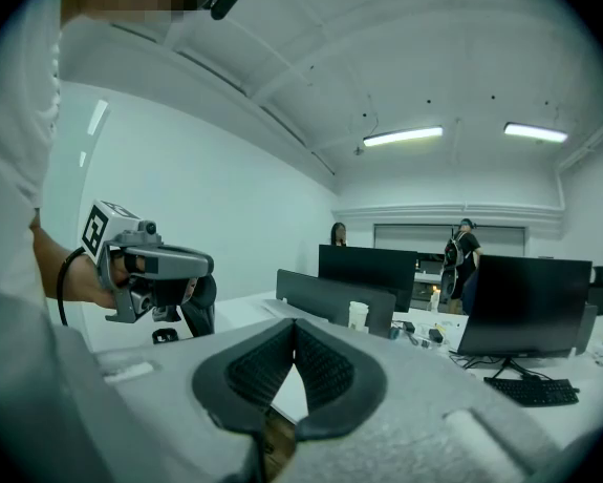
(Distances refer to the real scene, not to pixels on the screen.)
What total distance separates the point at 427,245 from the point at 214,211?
13.563ft

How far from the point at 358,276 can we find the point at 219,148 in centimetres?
196.1

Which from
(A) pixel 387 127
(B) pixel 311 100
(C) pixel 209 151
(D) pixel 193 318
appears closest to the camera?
(D) pixel 193 318

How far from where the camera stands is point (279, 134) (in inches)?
93.72

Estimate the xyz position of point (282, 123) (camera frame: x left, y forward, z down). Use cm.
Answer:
(32.6, 240.8, -210.8)

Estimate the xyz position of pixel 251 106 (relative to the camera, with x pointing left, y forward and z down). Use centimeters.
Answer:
(73.2, 183.1, -198.9)

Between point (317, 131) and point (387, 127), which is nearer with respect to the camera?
point (387, 127)

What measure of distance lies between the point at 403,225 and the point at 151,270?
4220 millimetres

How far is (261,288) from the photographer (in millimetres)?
2063

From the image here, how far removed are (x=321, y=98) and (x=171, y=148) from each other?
7.362 ft

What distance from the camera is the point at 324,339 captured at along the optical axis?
0.264 ft

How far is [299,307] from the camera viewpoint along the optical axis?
1.03m

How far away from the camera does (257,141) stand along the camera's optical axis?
2016 millimetres

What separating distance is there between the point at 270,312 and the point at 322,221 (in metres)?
2.58

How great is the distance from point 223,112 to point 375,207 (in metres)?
3.14

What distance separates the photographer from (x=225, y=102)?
62.27 inches

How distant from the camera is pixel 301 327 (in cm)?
10.0

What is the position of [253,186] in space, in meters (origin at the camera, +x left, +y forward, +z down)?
(0.635, 1.962, -0.727)

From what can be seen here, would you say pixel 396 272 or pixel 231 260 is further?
pixel 231 260

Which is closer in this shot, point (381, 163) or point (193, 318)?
point (193, 318)

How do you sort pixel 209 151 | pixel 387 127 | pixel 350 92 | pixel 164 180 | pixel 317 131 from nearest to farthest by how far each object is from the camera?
pixel 164 180 < pixel 209 151 < pixel 350 92 < pixel 387 127 < pixel 317 131

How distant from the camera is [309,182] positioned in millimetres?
3020

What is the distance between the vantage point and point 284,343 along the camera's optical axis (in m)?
0.10
